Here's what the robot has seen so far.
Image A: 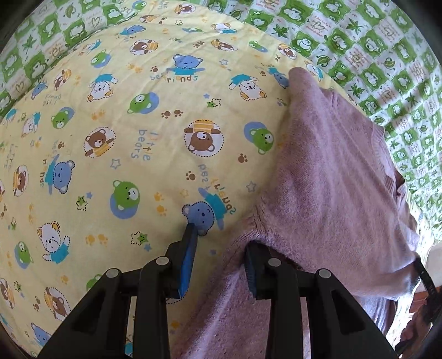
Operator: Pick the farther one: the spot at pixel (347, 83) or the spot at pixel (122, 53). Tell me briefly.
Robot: The spot at pixel (347, 83), by depth.
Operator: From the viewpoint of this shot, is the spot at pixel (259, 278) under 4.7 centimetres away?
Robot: no
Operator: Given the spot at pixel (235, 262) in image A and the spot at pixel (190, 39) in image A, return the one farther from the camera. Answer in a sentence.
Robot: The spot at pixel (190, 39) in image A is deeper.
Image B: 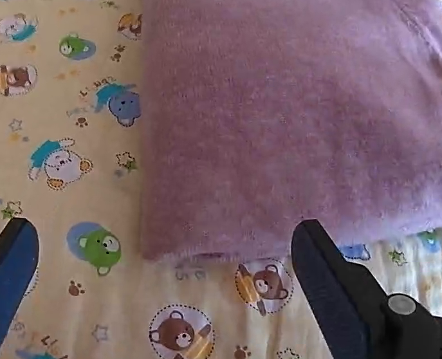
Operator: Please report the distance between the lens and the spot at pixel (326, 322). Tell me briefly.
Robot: Estimated at 9.2 centimetres.
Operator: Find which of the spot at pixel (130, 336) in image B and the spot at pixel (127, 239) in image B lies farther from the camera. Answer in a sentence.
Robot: It would be the spot at pixel (127, 239) in image B.
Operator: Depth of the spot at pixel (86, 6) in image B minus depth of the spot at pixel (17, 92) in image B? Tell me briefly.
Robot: Around 4.7 centimetres deeper.
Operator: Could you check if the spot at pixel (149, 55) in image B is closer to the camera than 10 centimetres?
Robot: no
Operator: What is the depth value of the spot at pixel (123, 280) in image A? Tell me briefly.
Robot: About 6.2 centimetres from the camera.
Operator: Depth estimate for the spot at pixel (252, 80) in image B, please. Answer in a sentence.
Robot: It's about 18.7 centimetres away.
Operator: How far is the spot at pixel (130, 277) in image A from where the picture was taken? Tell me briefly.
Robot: Around 6.4 centimetres.
